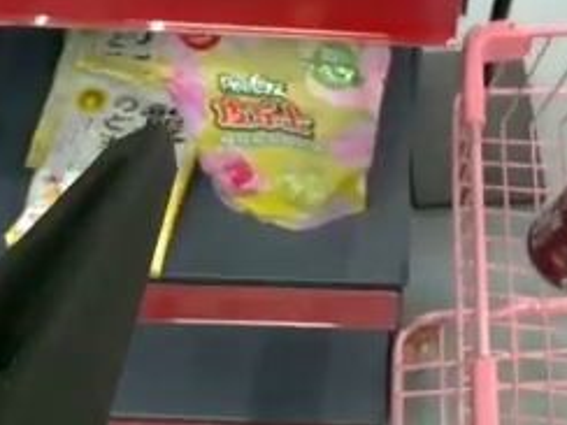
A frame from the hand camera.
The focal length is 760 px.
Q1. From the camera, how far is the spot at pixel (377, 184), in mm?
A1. Depth: 681 mm.

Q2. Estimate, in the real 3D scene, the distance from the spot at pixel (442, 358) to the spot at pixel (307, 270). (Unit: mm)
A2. About 423 mm.

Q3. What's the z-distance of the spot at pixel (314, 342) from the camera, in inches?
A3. It's 40.7 in away.

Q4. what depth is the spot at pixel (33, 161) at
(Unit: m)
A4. 0.705 m from the camera.

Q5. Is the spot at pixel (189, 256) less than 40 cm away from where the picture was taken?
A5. no

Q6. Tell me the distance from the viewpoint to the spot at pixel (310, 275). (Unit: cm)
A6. Around 65.6 cm.

